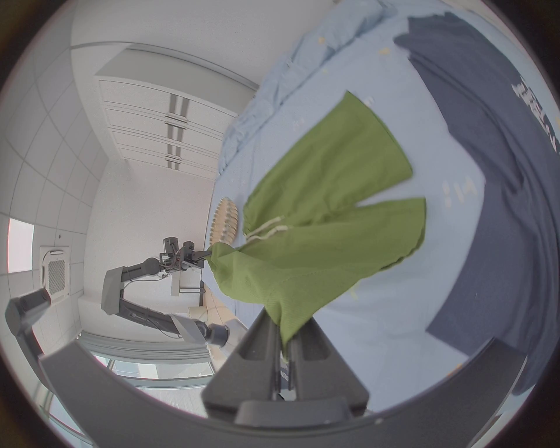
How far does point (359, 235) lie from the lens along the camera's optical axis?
0.672 ft

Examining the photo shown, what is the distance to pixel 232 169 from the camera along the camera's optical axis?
0.976 meters

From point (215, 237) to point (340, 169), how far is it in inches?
27.60

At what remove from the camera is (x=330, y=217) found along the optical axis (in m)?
0.272

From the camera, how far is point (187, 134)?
54.30 inches

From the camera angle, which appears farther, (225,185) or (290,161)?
(225,185)

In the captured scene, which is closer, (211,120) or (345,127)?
(345,127)

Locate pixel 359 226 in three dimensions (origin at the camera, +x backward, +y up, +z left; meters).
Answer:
(-0.210, -0.002, -0.119)

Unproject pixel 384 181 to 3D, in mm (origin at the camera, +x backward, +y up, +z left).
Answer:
(-201, 67, -164)

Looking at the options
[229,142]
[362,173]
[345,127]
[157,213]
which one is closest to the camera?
[362,173]

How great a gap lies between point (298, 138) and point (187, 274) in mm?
3647

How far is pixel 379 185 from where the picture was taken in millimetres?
209

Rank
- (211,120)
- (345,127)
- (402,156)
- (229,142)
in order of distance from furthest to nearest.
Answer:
(211,120) → (229,142) → (345,127) → (402,156)

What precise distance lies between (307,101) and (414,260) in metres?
0.523

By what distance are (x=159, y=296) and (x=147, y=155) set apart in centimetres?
285.6

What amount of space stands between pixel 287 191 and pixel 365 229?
23.1 cm

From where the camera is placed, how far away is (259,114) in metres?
0.663

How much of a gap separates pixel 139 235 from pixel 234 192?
3.190m

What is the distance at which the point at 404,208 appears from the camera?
171mm

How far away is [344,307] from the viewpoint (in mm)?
226

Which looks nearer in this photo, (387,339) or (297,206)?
(387,339)

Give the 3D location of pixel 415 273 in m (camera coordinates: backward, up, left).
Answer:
(-0.152, -0.064, -0.180)

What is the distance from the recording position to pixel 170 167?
6.757 feet
